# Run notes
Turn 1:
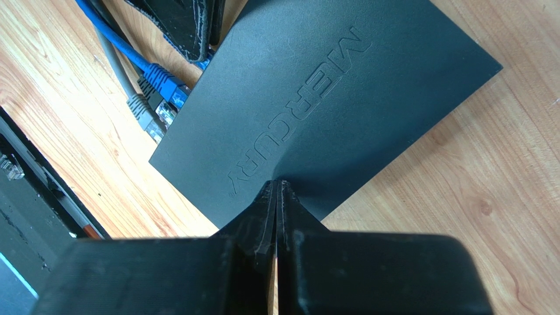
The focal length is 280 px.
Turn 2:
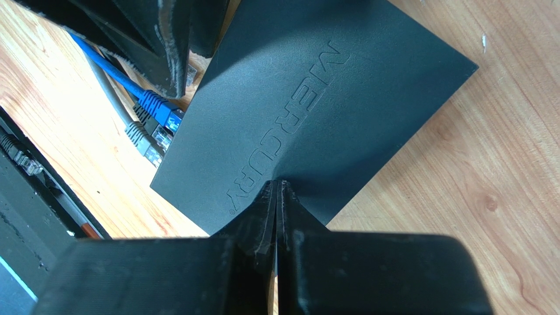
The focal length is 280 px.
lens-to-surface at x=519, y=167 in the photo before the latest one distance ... 0.137 m.
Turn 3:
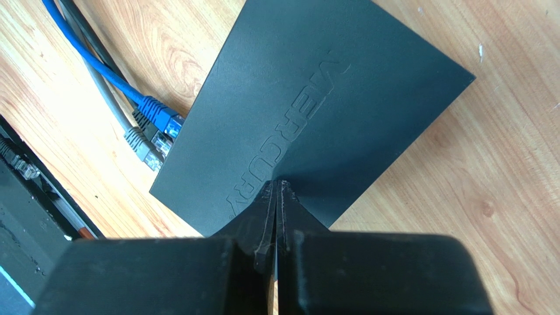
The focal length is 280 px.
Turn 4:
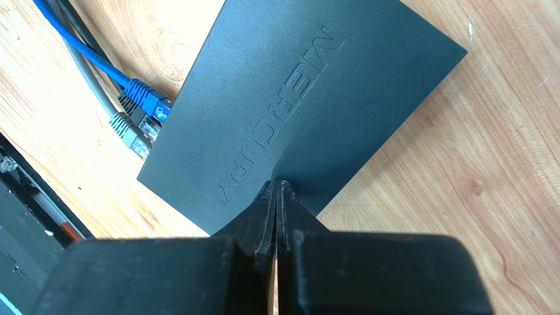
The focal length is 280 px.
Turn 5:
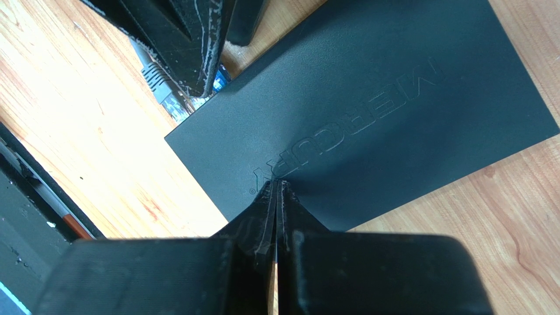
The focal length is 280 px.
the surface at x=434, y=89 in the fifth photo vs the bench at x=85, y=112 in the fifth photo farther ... The bench at x=85, y=112 in the fifth photo.
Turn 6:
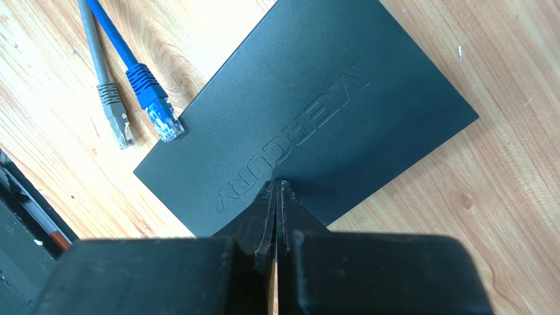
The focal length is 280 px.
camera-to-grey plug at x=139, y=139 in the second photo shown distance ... 0.187 m.
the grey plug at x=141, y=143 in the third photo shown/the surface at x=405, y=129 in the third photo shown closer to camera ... The surface at x=405, y=129 in the third photo shown.
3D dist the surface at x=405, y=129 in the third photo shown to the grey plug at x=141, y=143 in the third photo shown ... 0.158 m.
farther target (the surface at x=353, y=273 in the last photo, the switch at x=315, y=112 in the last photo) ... The switch at x=315, y=112 in the last photo.
